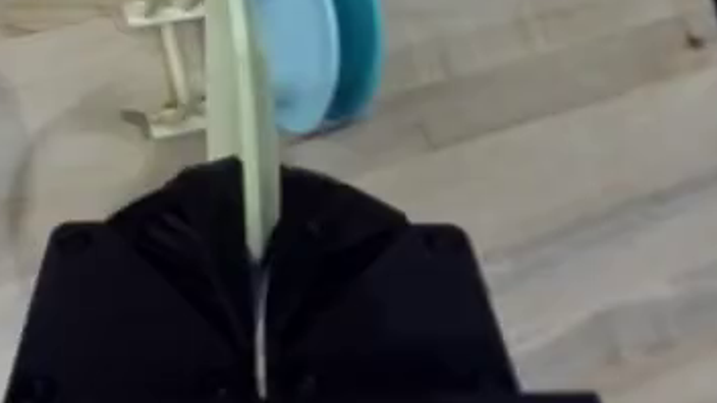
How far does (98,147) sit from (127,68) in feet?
0.17

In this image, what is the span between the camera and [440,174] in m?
0.52

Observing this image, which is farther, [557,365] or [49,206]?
[557,365]

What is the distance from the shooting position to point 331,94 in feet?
1.24

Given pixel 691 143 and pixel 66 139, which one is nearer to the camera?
pixel 66 139

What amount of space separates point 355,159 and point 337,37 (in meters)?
0.14

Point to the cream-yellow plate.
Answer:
(237, 106)

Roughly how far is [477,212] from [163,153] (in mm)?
217

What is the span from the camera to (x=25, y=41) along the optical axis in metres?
0.41

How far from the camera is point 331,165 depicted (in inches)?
19.15

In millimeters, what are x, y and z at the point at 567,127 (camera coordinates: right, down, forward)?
(147, -55, 557)

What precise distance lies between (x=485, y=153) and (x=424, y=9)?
108mm

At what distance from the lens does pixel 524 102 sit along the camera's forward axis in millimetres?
544

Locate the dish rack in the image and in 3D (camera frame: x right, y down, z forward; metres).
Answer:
(176, 60), at (-0.112, -0.087, 0.442)

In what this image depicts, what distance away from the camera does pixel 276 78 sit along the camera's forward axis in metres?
0.43

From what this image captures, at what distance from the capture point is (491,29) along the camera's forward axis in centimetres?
53.5

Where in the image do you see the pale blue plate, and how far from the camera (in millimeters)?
[294, 29], 401 millimeters

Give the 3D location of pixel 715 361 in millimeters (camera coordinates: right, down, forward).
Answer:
(255, 114, 599)

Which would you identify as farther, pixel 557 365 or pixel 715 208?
pixel 715 208

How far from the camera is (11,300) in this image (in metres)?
0.41
